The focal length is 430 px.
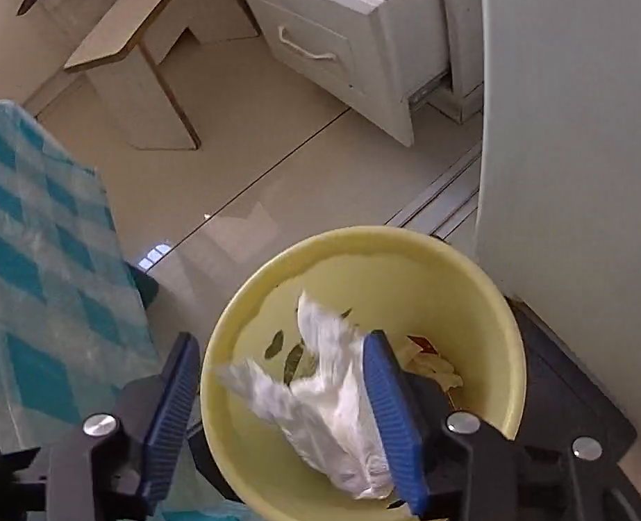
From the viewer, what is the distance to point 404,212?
0.591 m

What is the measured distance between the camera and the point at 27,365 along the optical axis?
20.7 cm

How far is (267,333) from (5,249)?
0.226m

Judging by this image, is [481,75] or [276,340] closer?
[276,340]

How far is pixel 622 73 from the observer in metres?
0.145

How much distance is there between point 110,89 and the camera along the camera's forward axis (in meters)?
0.654

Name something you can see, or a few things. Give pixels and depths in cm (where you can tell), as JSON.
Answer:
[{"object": "yellow bin", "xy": [503, 329], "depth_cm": 24.5}, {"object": "crumpled white tissue", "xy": [323, 399]}]

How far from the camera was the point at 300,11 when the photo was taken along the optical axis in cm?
46.5

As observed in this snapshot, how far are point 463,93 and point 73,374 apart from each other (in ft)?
1.818

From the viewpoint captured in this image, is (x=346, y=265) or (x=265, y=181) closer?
(x=346, y=265)

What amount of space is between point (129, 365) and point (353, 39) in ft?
1.331

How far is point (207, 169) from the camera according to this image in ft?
2.393

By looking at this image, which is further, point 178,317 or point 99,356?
point 178,317

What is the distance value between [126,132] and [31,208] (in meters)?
0.465

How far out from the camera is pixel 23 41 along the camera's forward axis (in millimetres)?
856

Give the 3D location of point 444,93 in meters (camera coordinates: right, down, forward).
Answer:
(0.179, -0.231, 0.551)

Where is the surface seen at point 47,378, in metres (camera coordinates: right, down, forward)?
(-0.167, 0.076, 0.218)

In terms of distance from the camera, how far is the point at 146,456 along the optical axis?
0.069 metres
